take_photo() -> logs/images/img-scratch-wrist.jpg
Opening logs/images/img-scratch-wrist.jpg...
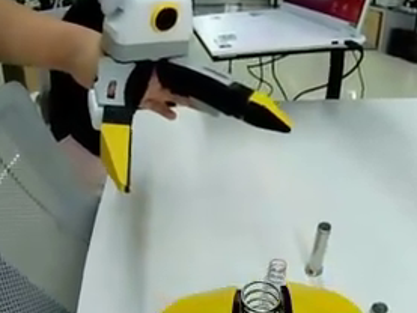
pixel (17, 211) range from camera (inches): 10.0
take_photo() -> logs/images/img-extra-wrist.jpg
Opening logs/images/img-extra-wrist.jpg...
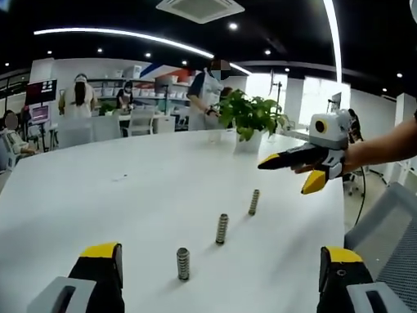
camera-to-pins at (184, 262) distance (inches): 7.1
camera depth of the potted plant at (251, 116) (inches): 33.7
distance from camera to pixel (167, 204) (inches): 14.5
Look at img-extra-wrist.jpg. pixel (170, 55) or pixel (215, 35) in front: pixel (215, 35)
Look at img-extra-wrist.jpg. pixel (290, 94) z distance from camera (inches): 186.8
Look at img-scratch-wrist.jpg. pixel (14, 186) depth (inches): 10.3
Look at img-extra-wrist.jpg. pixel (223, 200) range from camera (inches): 16.0
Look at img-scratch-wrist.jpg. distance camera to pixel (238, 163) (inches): 17.0
